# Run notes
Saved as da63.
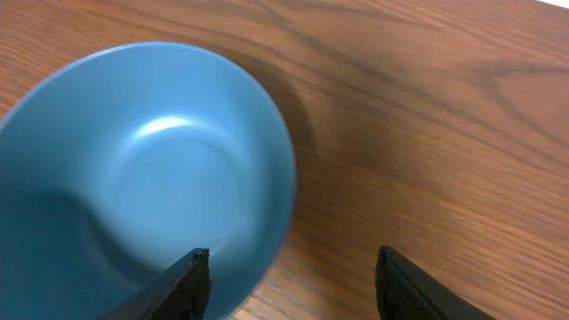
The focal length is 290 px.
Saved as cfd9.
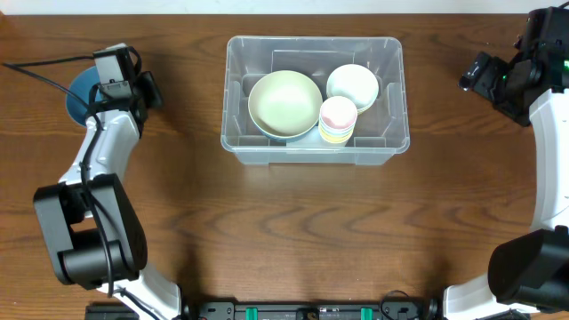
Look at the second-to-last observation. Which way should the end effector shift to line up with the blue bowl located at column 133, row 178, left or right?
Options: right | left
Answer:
left
